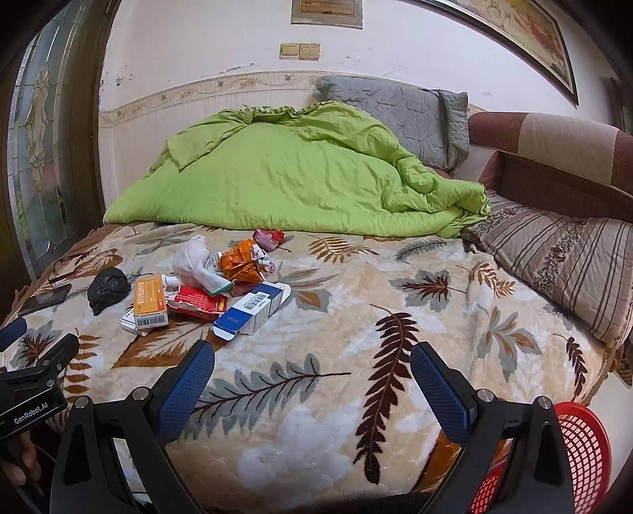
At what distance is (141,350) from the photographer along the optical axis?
0.233 meters

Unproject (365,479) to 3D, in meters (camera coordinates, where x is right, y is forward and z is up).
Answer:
(0.044, 0.145, -0.171)

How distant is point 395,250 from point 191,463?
1.793 ft

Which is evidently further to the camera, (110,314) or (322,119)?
(322,119)

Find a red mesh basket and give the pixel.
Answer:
(573, 454)

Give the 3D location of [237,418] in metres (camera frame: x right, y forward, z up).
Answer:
(-0.068, 0.186, -0.132)

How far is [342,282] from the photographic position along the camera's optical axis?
39.2 cm

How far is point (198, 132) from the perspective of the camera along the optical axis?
2.199ft

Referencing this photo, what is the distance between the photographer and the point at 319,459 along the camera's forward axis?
161 mm

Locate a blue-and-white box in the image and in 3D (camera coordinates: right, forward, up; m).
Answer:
(253, 310), at (-0.069, 0.277, -0.044)

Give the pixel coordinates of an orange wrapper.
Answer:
[241, 262]

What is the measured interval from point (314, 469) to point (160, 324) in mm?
240

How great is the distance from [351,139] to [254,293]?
0.669m

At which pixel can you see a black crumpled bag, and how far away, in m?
(108, 288), 0.277 m

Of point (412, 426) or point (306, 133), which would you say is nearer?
point (412, 426)

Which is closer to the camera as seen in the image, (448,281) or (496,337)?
(496,337)

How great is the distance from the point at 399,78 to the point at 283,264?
1020 mm

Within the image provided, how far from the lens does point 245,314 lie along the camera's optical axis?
268mm

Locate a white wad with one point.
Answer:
(194, 260)

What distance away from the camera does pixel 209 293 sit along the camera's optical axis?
31.6 centimetres

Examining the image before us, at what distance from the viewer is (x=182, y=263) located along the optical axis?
0.999 ft

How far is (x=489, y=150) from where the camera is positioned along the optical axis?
2.259 feet

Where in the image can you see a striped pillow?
(561,260)
